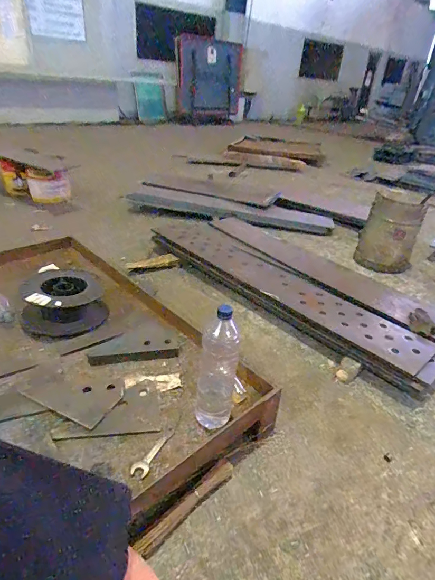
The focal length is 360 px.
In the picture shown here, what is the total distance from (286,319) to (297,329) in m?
0.06

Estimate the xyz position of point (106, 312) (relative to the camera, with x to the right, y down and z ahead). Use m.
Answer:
(-0.361, 0.075, 1.160)

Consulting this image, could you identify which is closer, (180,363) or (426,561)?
(426,561)

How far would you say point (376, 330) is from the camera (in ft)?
4.04

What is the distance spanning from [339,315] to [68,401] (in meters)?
0.94

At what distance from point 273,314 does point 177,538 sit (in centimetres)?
88.0

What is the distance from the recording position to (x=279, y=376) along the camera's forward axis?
1194 millimetres

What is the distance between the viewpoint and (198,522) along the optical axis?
774 millimetres

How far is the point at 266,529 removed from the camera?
30.59 inches

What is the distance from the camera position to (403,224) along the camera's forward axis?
1.74 m

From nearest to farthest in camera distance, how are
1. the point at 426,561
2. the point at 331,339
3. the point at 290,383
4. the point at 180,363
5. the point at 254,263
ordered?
the point at 426,561
the point at 180,363
the point at 290,383
the point at 331,339
the point at 254,263

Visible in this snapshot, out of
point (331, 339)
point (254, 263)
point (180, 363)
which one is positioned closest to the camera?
point (180, 363)

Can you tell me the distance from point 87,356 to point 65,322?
0.15 meters

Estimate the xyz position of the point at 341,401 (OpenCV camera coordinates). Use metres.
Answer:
(0.383, 0.344, 1.100)

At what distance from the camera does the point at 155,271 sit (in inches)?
69.03

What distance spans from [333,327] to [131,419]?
0.80 m

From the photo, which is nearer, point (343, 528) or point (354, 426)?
point (343, 528)

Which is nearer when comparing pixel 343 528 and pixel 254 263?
pixel 343 528

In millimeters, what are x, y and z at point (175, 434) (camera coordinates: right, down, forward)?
(-100, 340, 836)

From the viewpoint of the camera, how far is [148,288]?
172.9cm

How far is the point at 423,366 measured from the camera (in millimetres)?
1116

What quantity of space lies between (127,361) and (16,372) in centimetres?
30.2

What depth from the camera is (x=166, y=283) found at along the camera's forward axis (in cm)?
173.1
